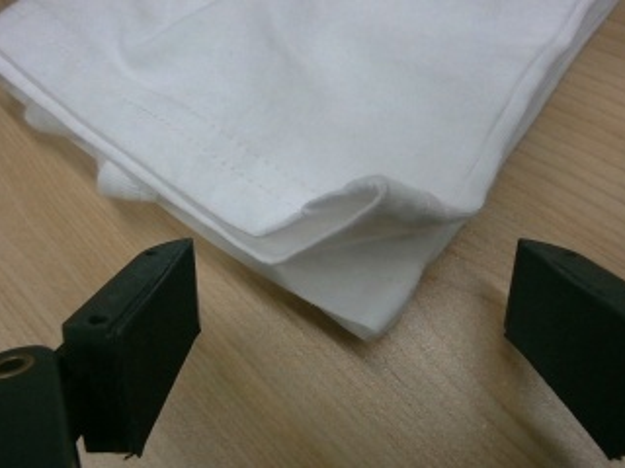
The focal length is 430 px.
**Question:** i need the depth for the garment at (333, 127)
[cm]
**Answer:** Approximately 13.5cm.

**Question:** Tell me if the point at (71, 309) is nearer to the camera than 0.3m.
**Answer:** Yep.

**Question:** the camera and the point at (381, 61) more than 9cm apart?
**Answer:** Yep.

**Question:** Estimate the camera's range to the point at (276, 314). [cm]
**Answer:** The camera is 11.5cm from the point at (276, 314).

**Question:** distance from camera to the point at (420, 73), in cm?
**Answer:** Looks like 14.4cm.

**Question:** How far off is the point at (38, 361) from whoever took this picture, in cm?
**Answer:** It's 5.9cm away.

